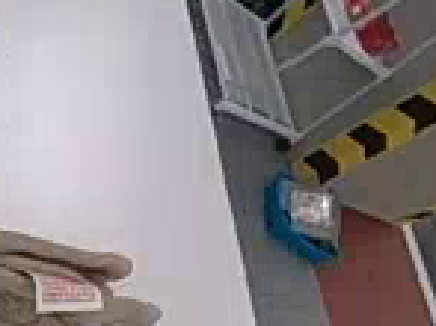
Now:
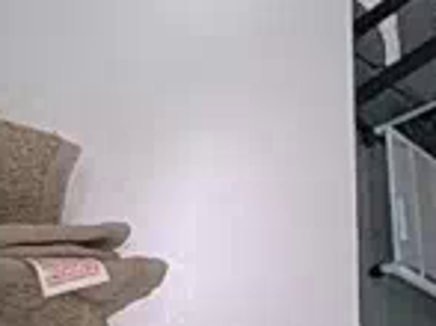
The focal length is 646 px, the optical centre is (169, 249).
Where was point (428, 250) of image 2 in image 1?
[251, 87]
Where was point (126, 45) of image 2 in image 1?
out of view
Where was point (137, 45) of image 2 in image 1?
out of view
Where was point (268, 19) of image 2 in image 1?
out of view
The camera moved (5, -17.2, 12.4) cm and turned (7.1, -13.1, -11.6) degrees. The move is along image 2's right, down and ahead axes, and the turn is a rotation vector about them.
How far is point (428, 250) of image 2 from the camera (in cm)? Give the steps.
Same point in image 1: (251, 87)
Lens distortion: small
Corrected for the turn = (251, 87) rotated by (-7.1, 13.1, 11.6) degrees = (429, 198)
Parallax in y = 198 − 250 = -52 px
Pixels from centre = 198 − 249 = -51 px
Depth = (focal length × move down − pixels from centre × move ahead) / parallax = (646 × (-17.2) − (-51) × 12.4) / (-52) = (-11111.2 − (-632.4)) / (-52) = -10478.8 / (-52) = 201.5 cm
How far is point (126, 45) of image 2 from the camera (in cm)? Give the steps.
Same point in image 1: out of view, so can't triangulate
Depth by eye ≈ 39.1 cm
